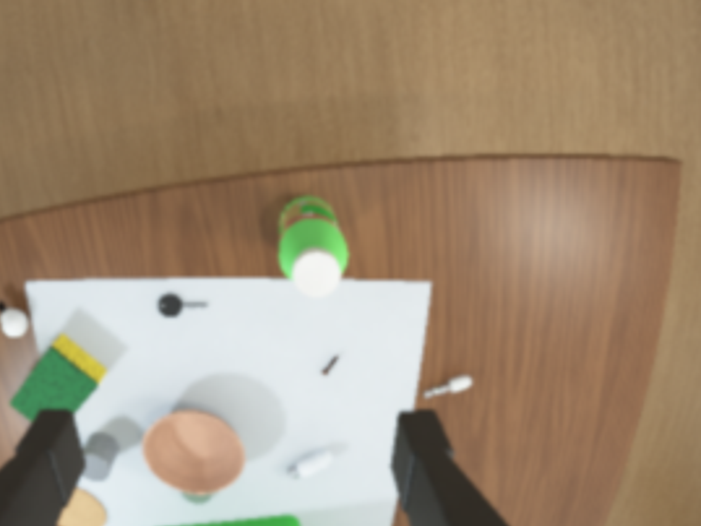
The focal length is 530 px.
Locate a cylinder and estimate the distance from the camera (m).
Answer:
[100,456], 0.482 m

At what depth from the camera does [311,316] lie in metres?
0.503

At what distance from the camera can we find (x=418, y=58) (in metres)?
1.164

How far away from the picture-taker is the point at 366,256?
0.491 meters

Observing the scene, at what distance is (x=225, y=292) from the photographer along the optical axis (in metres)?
0.486

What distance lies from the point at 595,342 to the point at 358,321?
27.4 centimetres

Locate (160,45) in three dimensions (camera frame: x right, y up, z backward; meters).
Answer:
(-0.409, 0.508, -1.084)

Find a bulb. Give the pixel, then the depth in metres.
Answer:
[11,318], 0.443 metres

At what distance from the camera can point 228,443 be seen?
0.529 meters

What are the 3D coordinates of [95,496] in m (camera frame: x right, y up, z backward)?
(-0.310, -0.280, -0.545)

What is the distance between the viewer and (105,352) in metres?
0.490

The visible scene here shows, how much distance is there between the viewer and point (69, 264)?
45.8 cm

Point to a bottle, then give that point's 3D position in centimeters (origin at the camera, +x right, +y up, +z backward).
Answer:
[314,240], at (-2.5, 1.5, -35.9)

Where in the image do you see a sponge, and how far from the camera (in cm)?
(58, 381), 45.5 cm

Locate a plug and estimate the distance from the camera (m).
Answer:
[452, 386], 0.533 m

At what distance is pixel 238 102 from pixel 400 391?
0.843 metres

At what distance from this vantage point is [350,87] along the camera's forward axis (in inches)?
46.01

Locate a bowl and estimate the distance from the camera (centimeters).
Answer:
[194, 451], 53.3 centimeters
